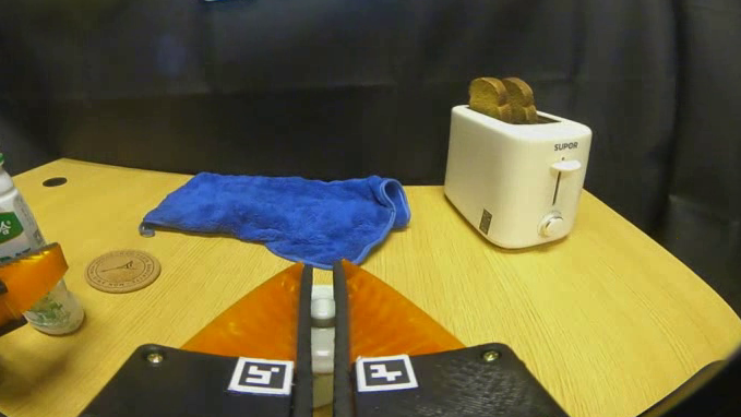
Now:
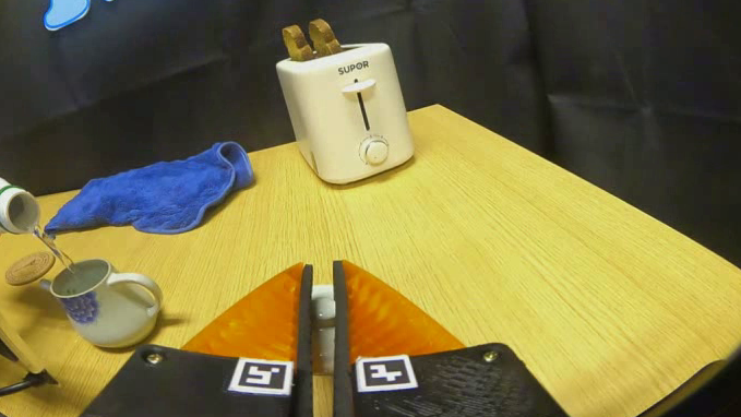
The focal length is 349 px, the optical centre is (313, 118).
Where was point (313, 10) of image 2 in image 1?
[490, 58]
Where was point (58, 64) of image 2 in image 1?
[201, 38]
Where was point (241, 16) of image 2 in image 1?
[424, 45]
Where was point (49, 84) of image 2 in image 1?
[183, 58]
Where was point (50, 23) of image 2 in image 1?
out of view
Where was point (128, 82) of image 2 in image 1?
[281, 81]
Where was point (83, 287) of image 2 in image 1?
hidden
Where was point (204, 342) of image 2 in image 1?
on the gripper
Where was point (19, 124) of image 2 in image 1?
[129, 90]
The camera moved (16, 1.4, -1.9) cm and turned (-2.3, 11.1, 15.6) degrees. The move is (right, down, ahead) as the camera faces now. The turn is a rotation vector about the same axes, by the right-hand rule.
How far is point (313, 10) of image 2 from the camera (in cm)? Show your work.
In image 1: (490, 58)
Lens distortion: too large to triangulate
Depth ≈ 61.1 cm
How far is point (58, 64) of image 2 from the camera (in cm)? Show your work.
In image 1: (201, 38)
Lens distortion: too large to triangulate
Depth ≈ 55.9 cm
